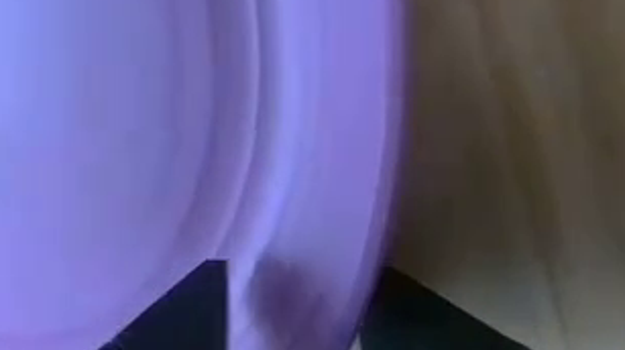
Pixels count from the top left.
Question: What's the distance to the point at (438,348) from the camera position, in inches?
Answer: 3.0in

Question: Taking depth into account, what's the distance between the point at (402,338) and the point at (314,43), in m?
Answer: 0.041m

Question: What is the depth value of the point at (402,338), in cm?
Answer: 8.6cm

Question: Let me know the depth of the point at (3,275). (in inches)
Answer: 5.0in

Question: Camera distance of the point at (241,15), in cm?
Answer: 9.6cm

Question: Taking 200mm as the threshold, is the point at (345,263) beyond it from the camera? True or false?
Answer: false

